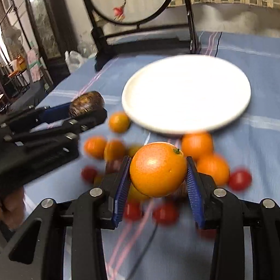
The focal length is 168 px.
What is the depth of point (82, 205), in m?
0.062
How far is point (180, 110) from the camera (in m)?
0.308
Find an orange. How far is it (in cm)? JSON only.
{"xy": [158, 169], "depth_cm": 9.7}
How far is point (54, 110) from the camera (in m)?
0.166
